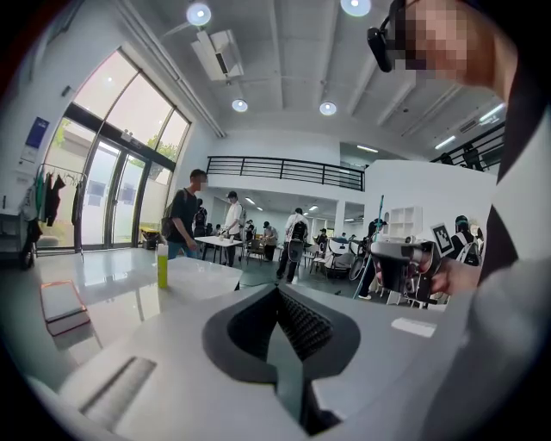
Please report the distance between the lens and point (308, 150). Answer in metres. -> 4.45m
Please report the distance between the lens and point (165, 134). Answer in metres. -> 2.84m
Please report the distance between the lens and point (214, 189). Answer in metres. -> 5.57m
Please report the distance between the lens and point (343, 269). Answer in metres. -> 3.00m
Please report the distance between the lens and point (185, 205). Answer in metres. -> 1.35m
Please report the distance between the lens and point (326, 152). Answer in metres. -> 4.41m
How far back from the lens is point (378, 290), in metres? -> 2.18m
